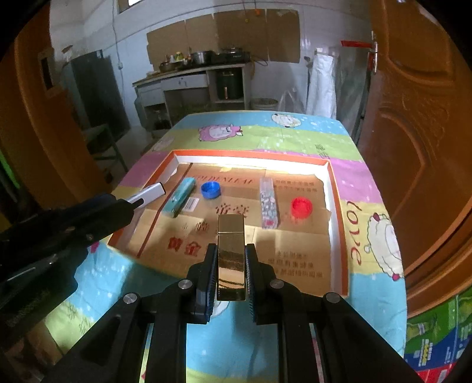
[request] Once the picture is rotated 180 degrees, which would have the smaller top-origin y pixel value, the shiny gold block at pixel (231, 256) or the blue cap at pixel (211, 189)?
[reply] the shiny gold block
[request] Stretching a string straight from the camera to each, which of the blue cap at pixel (211, 189) or the shiny gold block at pixel (231, 256) needs more string?
[reply] the blue cap
[request] Would the shiny gold block at pixel (231, 256) need a longer hook than the red cap at pixel (301, 207) to pull it in to the camera?
[reply] no
